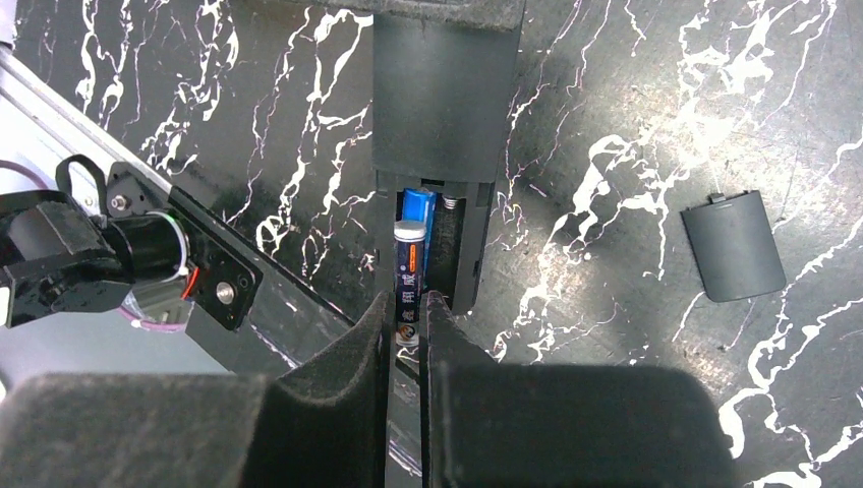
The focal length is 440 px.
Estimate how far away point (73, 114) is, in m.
0.443
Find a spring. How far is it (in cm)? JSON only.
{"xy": [448, 201], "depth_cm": 13.7}
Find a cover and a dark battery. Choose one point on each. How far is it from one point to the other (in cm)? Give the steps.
Cover: at (733, 244), depth: about 24.2 cm
Dark battery: at (408, 266), depth: about 13.9 cm
Difference in the image plane: about 17.4 cm
Depth difference = 24.2 - 13.9 = 10.3 cm
Distance = sqrt(difference in the image plane^2 + depth difference^2) = sqrt(17.4^2 + 10.3^2) = 20.2 cm
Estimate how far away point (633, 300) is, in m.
0.272
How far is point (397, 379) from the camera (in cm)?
35.1
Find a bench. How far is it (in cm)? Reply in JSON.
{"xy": [631, 122], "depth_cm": 25.5}
